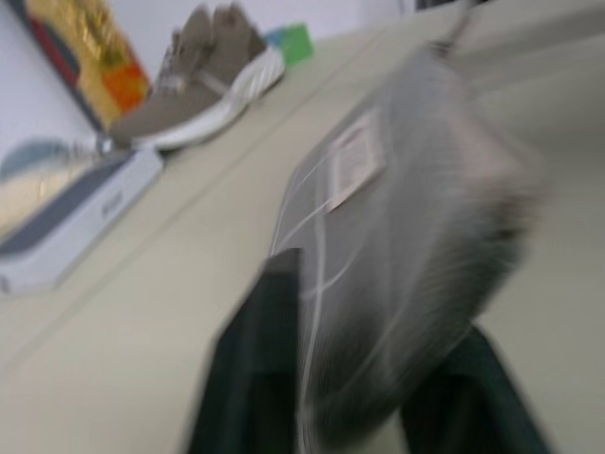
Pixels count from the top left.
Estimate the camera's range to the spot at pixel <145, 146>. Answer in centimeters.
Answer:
About 38.7 centimeters from the camera.
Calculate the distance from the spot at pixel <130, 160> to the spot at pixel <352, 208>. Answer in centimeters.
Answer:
approx 31.5 centimeters
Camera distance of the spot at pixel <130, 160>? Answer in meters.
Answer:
Roughly 0.362 meters from the viewpoint.
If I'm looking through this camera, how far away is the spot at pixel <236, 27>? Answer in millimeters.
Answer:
466 millimeters.
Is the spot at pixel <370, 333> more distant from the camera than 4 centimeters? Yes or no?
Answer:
Yes.
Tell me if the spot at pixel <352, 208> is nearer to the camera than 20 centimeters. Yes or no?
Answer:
Yes.
